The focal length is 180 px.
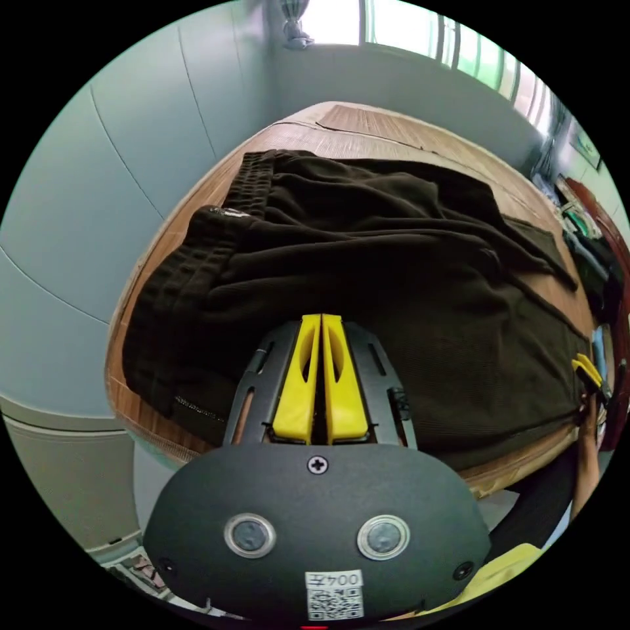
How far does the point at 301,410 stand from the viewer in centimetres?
6.8

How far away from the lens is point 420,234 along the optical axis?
0.511 feet

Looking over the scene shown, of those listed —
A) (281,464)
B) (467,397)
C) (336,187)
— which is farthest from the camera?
(336,187)

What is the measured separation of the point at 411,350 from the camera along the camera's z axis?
0.145 metres

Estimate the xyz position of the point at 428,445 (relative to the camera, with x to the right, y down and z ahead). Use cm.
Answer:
(9.7, 10.8, 12.1)

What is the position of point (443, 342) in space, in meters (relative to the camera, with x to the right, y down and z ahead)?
(0.119, 0.020, 0.148)

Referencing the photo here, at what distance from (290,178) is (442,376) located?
28.8cm

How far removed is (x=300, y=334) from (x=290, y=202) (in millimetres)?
174

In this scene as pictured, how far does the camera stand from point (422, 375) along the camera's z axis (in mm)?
140

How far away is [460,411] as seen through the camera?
0.128 m

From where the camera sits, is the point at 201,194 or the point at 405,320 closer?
the point at 405,320

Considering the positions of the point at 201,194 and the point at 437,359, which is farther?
the point at 201,194

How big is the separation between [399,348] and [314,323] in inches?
3.20

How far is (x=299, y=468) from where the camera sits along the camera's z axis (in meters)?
0.044

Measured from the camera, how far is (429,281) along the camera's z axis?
16.4 cm

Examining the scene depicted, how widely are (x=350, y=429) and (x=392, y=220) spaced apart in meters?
0.210

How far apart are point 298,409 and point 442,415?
0.459 ft

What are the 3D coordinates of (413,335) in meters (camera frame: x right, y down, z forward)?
(0.085, 0.012, 0.150)

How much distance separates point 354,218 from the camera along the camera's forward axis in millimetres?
195

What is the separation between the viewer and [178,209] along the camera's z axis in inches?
7.80

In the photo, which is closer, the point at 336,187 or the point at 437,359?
the point at 437,359

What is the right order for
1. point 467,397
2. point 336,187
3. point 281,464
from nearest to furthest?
point 281,464, point 467,397, point 336,187

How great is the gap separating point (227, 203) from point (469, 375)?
0.324m
